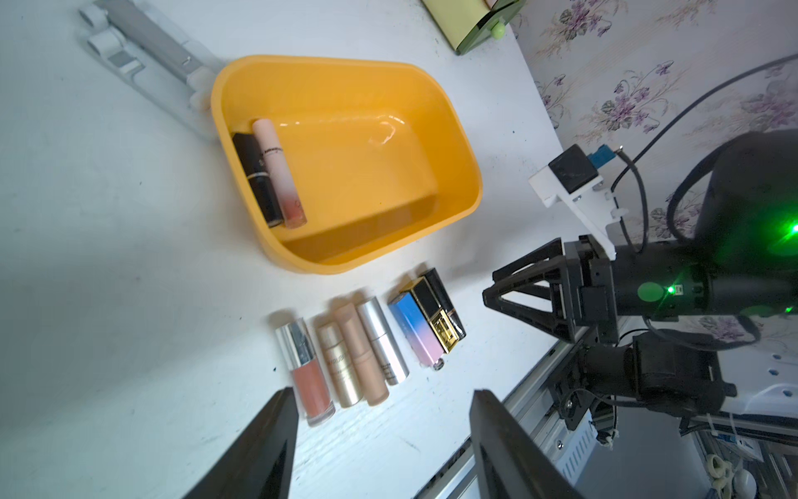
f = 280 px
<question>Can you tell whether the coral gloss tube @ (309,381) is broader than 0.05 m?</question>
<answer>No</answer>
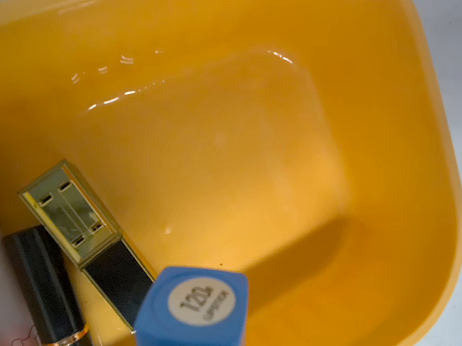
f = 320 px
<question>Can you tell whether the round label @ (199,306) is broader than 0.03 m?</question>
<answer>No</answer>
